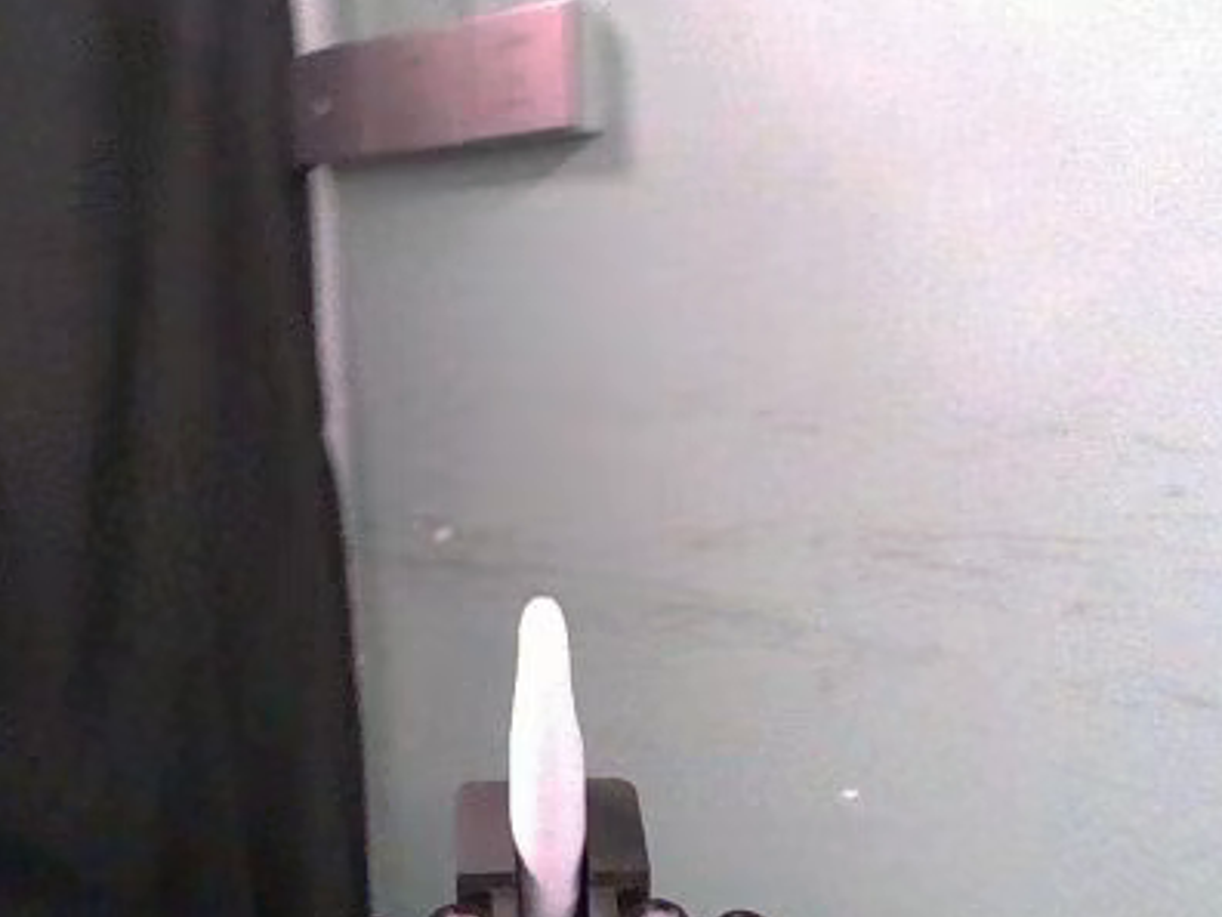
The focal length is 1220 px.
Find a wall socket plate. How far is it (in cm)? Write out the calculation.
Location: (501, 75)
Opposite edges: (430, 29), (446, 148)
Size in the image = sqrt((446 - 430)^2 + (148 - 29)^2) = 120 px
Actual size: about 8.8 cm
Depth = focal length * actual size / size in the image = 1220 * 8.8 / 120 = 89.5 cm
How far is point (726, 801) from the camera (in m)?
0.832
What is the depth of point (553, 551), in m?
0.903
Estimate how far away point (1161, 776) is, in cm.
67.6
